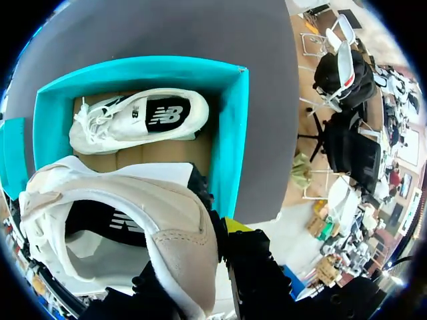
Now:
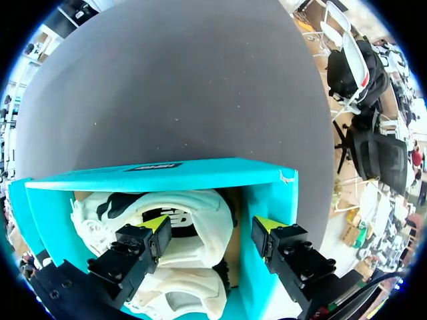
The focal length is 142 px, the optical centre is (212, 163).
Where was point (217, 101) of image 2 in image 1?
[210, 53]
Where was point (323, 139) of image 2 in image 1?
[288, 99]
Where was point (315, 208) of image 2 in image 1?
[277, 152]
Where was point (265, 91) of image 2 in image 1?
[246, 55]
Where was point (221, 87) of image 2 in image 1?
[215, 46]
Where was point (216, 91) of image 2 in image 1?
[211, 47]
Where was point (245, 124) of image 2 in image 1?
hidden
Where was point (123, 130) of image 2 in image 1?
hidden
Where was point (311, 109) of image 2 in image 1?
[281, 75]
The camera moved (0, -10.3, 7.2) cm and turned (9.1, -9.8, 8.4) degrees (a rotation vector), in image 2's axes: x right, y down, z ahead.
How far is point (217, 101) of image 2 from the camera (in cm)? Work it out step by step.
Match in image 1: (210, 53)
Lens distortion: too large to triangulate
Depth by eye ≈ 20.7 cm
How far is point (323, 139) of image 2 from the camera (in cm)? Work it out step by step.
Match in image 1: (288, 99)
Lens distortion: too large to triangulate
Depth by eye ≈ 22.3 cm
